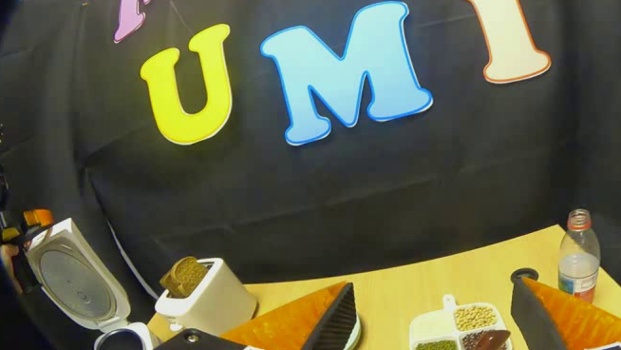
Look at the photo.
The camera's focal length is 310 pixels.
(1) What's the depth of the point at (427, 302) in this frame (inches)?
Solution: 19.9
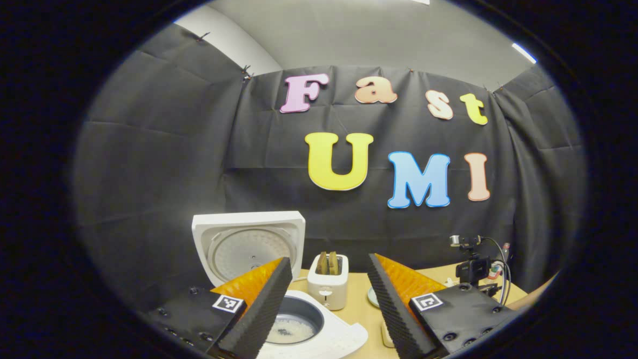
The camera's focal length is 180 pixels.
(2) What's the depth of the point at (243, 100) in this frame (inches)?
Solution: 41.3
